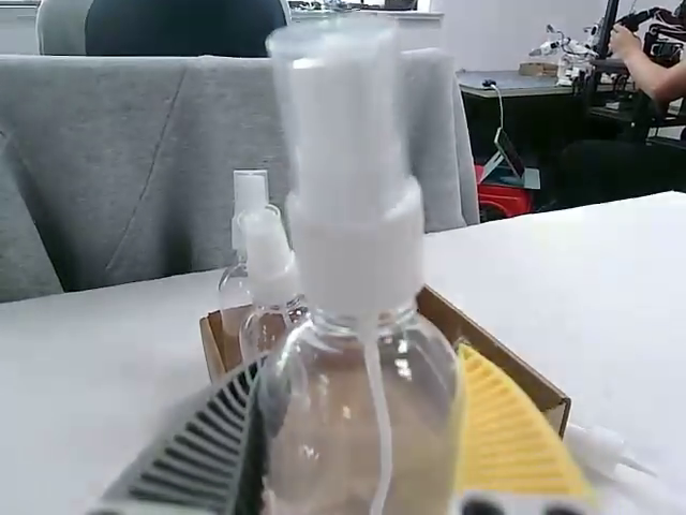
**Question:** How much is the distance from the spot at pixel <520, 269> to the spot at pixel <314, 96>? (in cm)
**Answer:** Approximately 46 centimeters

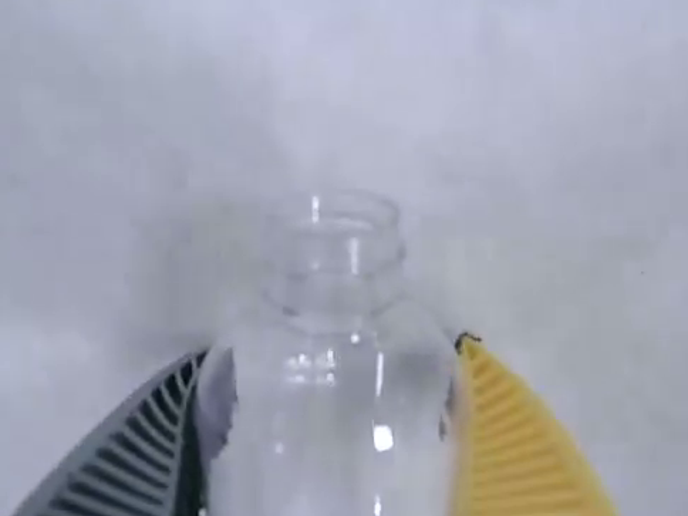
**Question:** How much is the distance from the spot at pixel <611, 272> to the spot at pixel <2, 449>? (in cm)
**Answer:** Approximately 13 centimeters

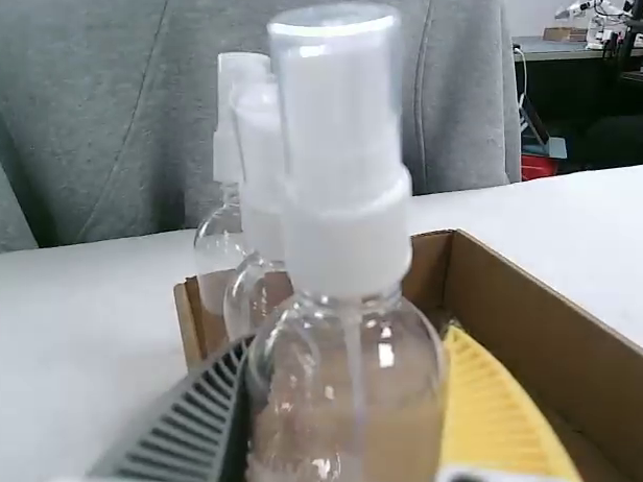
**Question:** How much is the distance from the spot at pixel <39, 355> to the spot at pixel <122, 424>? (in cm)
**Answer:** Approximately 8 centimeters

